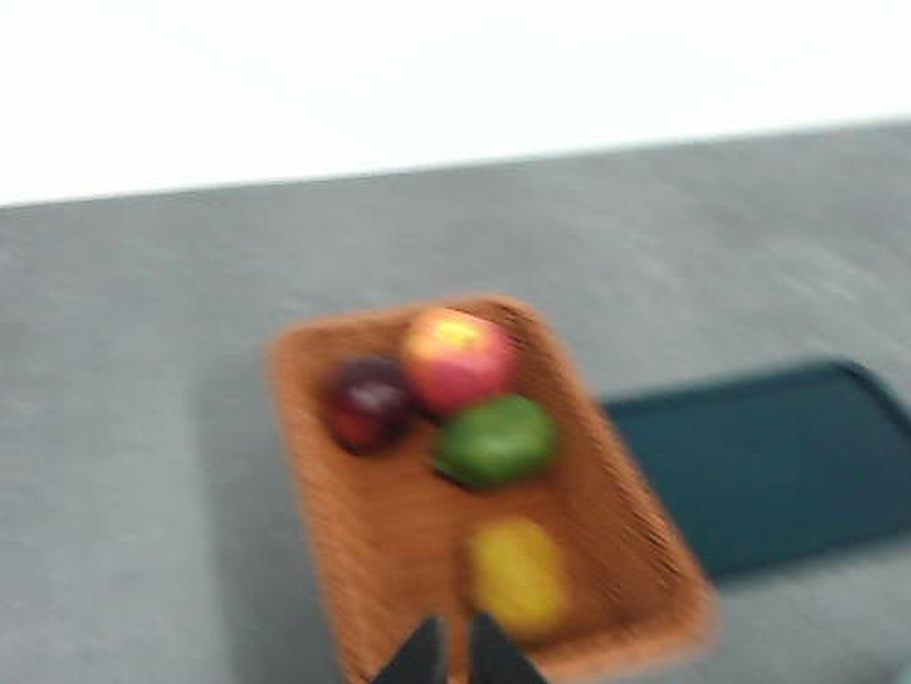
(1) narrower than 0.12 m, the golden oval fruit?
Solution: yes
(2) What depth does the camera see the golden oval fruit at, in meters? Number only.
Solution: 0.449
